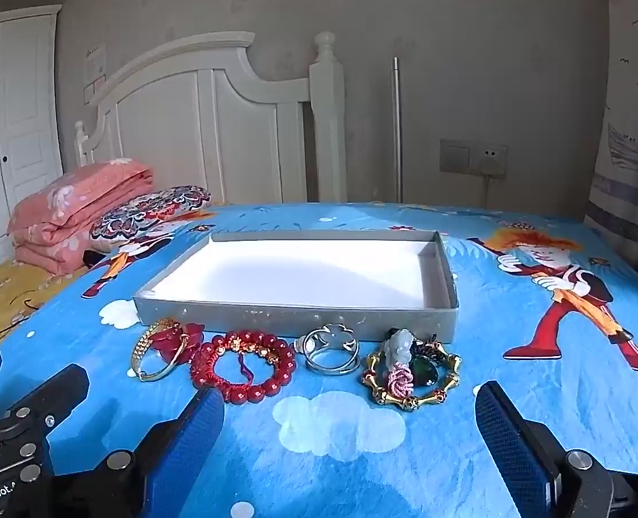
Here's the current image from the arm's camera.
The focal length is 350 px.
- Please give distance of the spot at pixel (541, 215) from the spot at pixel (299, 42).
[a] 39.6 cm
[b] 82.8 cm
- b
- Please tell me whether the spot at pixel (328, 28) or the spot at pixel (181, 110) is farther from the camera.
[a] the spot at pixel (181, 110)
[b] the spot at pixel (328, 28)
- a
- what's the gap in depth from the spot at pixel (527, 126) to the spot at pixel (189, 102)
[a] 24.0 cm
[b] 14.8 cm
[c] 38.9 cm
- c
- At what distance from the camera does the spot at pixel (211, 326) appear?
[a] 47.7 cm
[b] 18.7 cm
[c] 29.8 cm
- c
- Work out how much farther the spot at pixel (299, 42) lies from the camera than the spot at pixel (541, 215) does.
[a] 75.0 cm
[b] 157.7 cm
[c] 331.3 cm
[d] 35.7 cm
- d
